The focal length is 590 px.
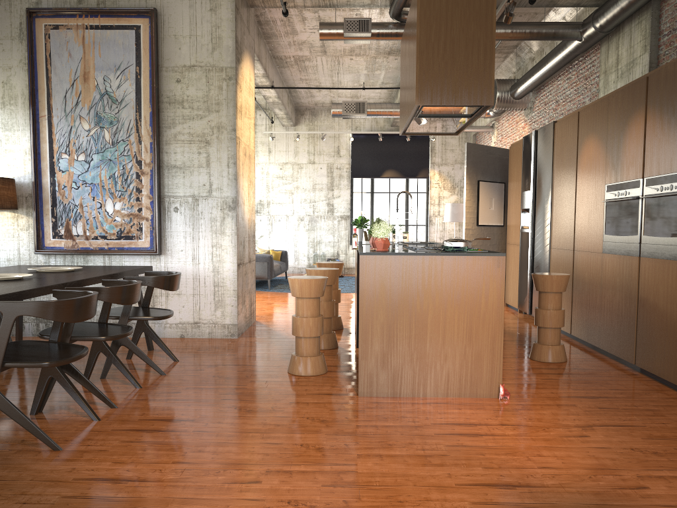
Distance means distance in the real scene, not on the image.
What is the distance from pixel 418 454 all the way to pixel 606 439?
139 centimetres

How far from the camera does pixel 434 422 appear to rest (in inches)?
175

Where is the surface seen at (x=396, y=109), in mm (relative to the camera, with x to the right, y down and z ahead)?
(1408, -3977, 14264)

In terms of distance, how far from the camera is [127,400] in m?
4.96

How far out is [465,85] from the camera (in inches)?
195

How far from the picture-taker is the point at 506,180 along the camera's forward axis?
1218 cm

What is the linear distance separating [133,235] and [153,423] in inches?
151

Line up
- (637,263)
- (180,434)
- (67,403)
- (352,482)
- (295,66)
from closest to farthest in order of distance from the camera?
(352,482), (180,434), (67,403), (637,263), (295,66)

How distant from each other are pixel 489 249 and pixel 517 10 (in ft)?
14.6

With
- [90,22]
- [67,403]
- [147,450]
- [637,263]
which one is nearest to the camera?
[147,450]

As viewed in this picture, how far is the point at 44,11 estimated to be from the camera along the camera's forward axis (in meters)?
7.38

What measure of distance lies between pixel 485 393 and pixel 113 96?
230 inches

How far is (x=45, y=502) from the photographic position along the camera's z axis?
312cm

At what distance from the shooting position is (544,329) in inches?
257

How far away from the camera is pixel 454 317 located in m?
5.04

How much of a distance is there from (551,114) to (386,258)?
7.90 meters

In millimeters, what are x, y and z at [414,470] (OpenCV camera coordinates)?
(459, 1198, 3552)

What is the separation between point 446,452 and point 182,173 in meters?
5.27

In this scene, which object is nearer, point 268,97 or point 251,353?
point 251,353

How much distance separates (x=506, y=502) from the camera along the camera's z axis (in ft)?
10.3

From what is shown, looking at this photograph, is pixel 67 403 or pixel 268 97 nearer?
pixel 67 403

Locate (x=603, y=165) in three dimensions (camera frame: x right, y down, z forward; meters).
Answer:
(3.09, -1.26, 6.85)

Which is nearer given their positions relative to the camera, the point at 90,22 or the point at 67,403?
the point at 67,403
